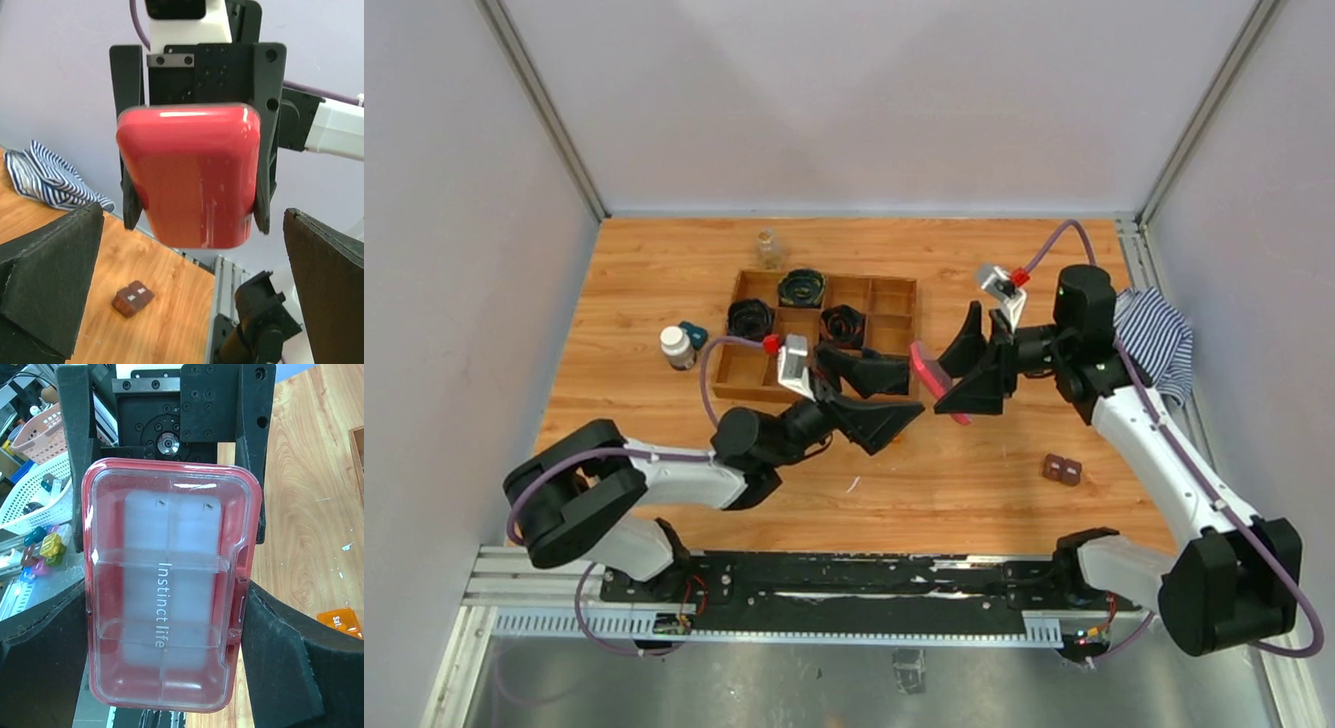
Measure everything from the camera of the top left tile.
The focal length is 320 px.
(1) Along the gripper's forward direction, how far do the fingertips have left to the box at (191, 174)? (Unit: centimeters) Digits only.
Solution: 1.1
